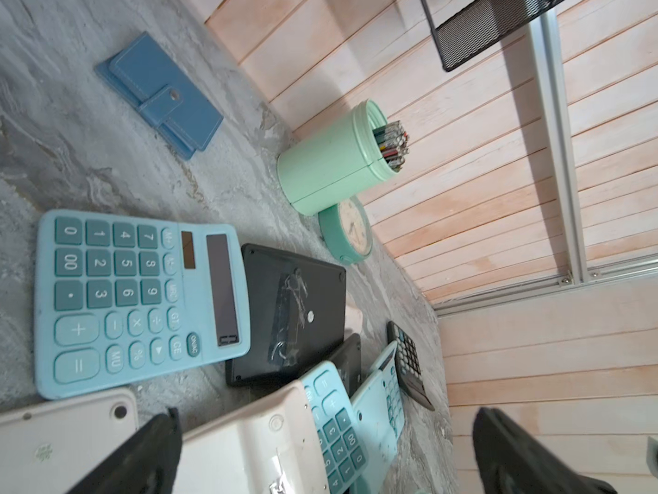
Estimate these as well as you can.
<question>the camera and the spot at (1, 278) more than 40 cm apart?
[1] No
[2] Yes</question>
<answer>1</answer>
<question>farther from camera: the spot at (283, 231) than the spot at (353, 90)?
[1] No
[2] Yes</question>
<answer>1</answer>
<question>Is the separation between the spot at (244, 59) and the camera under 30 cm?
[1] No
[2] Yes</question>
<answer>1</answer>
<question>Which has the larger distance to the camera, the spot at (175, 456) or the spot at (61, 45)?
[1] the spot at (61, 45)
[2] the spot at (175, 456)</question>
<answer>1</answer>
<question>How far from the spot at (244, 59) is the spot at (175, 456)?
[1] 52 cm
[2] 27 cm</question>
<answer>1</answer>
